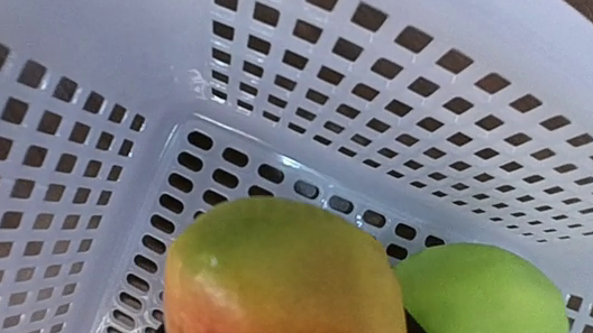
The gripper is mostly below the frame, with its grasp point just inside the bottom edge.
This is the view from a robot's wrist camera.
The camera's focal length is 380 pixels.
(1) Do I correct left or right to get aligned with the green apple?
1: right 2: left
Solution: 1
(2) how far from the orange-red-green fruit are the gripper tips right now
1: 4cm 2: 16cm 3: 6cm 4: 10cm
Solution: 1
